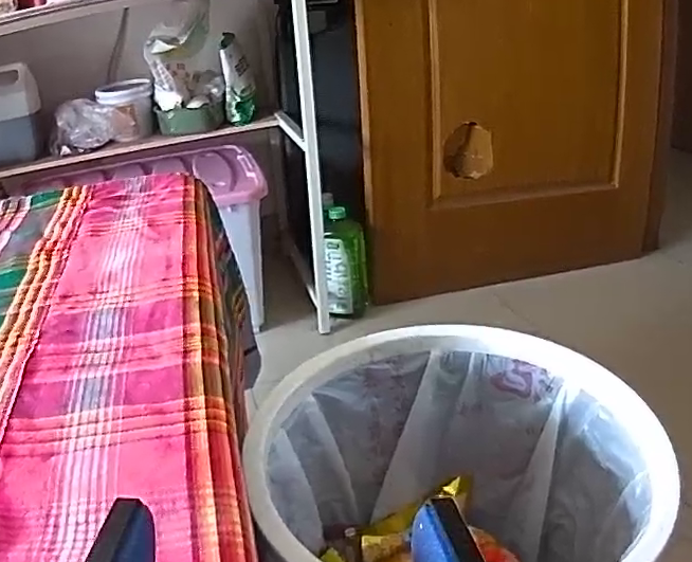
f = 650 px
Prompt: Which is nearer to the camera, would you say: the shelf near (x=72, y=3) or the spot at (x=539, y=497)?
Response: the spot at (x=539, y=497)

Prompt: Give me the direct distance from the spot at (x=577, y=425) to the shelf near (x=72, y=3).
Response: 97 cm

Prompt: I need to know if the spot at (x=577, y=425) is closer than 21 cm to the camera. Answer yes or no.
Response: no

